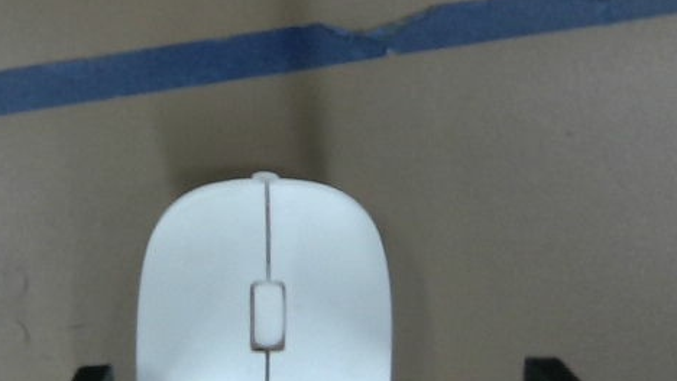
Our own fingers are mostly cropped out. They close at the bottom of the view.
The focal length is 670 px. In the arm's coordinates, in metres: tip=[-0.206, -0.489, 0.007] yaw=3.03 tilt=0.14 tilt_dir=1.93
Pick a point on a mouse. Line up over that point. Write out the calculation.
Mouse: pixel (266, 335)
Spot straight below the gripper: (314, 375)
Gap right in the picture ≈ -0.012 m
Gap up in the picture ≈ 0.016 m
Picture right, in the arm's axes = (cos(yaw), sin(yaw)) = (cos(3.03), sin(3.03)) = (-0.994, 0.111)
Picture up, in the arm's axes = (-sin(yaw), cos(yaw)) = (-0.111, -0.994)
Move = gap right × picture right + gap up × picture up = -0.012 × (-0.994, 0.111) + 0.016 × (-0.111, -0.994) = (0.010, -0.017) m
Goal = tip + move = (-0.206, -0.489) + (0.010, -0.017) = (-0.196, -0.506) m
Length of the move = √(0.010² + (-0.017)²) = 0.01972 m
Lined up before the move (within 0.02 m)? 0.01972 < 0.02, so yes
